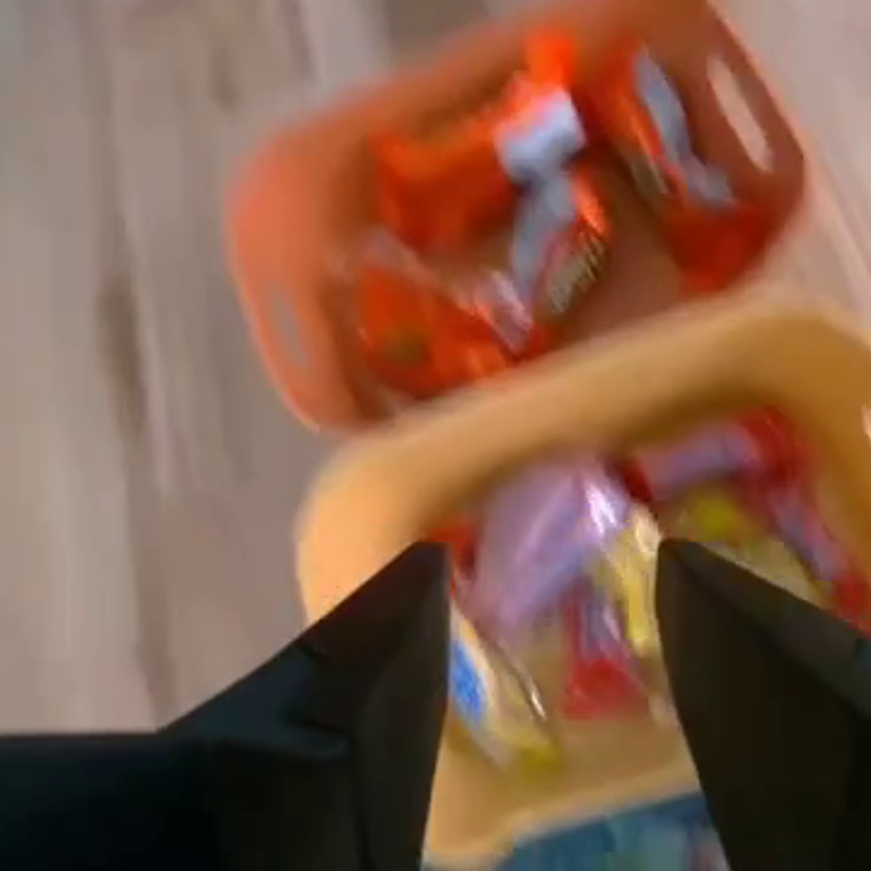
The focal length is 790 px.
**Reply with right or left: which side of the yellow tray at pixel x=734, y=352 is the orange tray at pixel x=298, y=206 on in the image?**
left

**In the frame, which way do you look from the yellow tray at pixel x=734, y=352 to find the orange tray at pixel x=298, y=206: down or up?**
up

